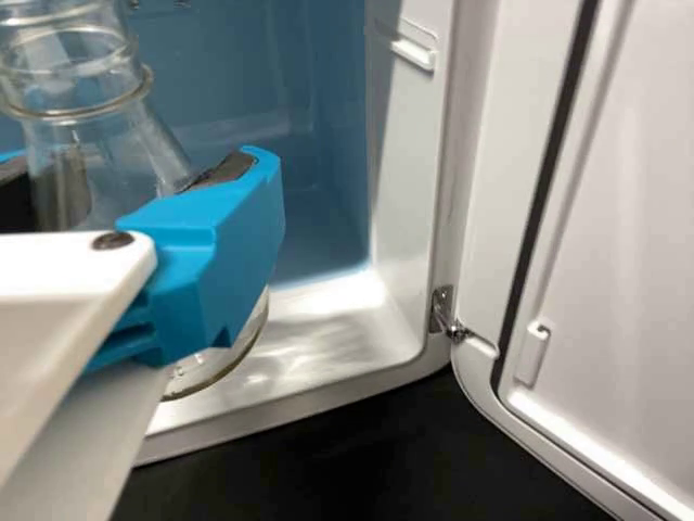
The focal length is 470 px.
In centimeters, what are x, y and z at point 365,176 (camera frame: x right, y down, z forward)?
(1.4, -5.2, 29.1)

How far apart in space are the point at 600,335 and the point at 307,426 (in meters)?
0.165

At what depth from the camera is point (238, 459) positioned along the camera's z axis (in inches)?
10.41

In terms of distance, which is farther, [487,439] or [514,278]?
[487,439]

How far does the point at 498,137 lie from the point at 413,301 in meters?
0.110

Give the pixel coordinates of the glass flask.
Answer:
(76, 97)

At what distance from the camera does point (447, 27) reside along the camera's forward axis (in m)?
0.166

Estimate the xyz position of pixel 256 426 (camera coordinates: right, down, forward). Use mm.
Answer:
(-49, 94, 269)

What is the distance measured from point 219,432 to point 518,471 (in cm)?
16.2

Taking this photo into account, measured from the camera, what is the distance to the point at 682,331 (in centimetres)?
16.3

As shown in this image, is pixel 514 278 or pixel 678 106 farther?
pixel 514 278

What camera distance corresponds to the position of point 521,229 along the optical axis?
0.617 ft

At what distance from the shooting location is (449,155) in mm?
196

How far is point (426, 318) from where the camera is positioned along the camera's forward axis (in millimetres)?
255

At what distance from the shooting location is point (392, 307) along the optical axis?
0.297 metres

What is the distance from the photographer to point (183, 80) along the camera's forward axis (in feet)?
1.150

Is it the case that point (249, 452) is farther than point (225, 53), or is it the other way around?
point (225, 53)

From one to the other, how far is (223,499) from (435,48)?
236 millimetres
